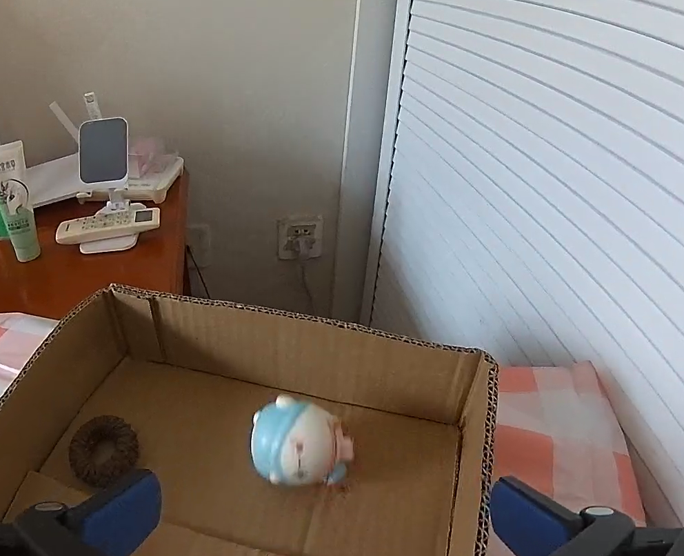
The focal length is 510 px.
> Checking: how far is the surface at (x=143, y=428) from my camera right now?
It's 11.7 in away.
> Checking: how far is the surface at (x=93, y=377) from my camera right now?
It's 12.3 in away.
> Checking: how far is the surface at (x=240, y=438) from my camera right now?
It's 11.7 in away.
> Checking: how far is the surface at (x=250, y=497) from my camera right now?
It's 10.3 in away.
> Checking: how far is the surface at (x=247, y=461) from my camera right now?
It's 11.1 in away.
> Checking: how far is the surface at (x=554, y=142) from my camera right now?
It's 16.8 in away.
